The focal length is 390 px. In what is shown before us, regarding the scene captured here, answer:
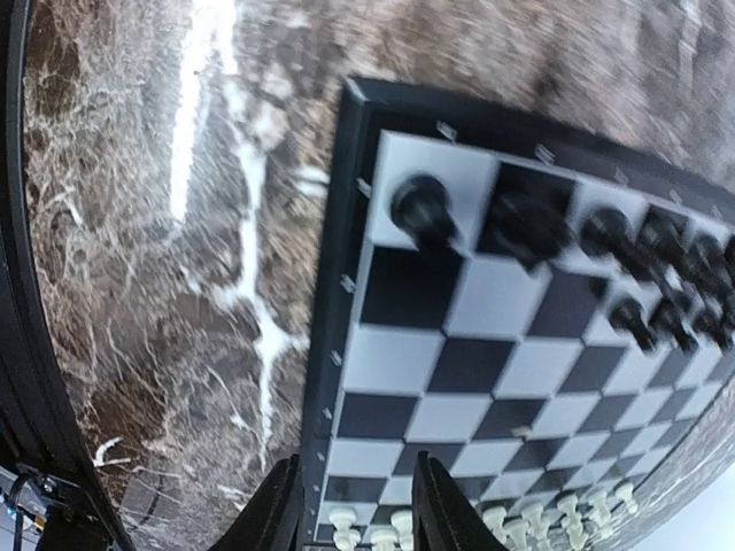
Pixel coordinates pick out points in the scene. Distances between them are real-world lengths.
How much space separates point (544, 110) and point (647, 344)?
0.312ft

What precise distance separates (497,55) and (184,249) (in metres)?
0.12

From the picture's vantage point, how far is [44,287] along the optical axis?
0.14 meters

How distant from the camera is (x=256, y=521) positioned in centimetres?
6.5

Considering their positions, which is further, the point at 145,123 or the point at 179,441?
the point at 179,441

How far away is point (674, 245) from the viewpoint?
0.355ft

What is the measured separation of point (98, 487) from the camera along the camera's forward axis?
22.7 centimetres

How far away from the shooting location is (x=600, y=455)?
195mm

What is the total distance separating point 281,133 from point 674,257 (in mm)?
138

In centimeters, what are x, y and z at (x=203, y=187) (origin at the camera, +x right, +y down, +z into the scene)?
(-5.1, -2.9, 12.2)

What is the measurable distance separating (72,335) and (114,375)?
2.9 cm

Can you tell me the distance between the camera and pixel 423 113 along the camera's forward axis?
98 millimetres

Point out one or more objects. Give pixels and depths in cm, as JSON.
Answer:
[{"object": "board", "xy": [488, 299], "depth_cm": 12.9}]

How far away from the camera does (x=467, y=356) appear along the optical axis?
142 millimetres

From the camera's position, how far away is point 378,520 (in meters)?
0.21

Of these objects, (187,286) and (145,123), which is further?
(187,286)

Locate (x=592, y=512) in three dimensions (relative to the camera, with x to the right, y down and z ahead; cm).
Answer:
(19.3, 19.4, 24.3)

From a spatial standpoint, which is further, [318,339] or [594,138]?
[318,339]
